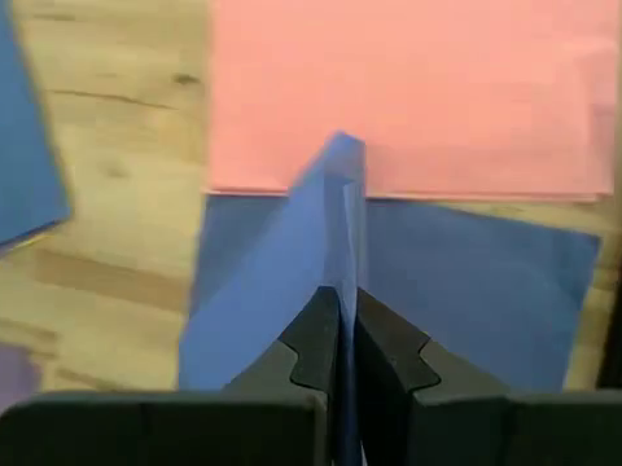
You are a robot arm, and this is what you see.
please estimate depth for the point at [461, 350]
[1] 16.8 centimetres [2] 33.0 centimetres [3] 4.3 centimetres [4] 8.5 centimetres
[2]
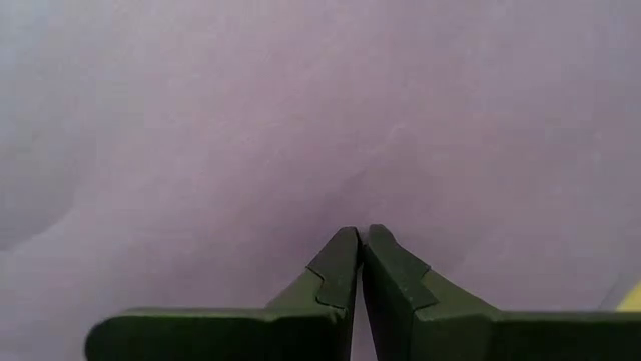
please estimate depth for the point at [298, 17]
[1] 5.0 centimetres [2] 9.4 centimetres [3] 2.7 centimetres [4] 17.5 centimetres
[2]
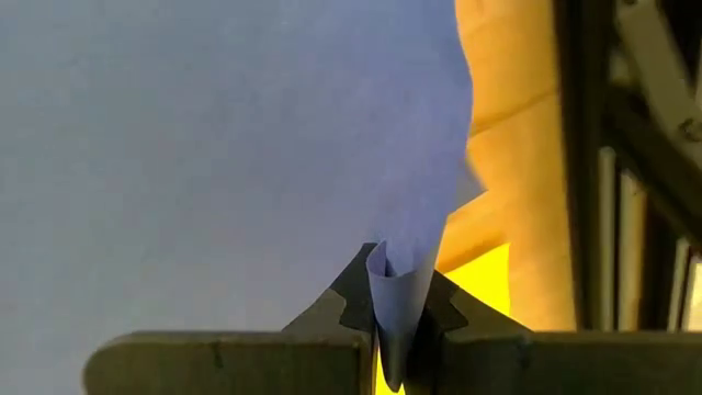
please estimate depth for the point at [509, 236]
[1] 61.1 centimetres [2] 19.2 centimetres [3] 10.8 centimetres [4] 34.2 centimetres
[2]
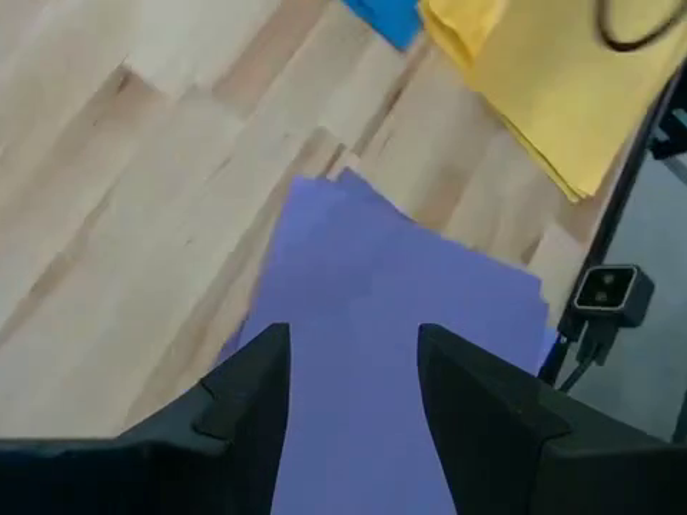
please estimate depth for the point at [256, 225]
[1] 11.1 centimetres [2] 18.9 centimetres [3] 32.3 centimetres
[3]
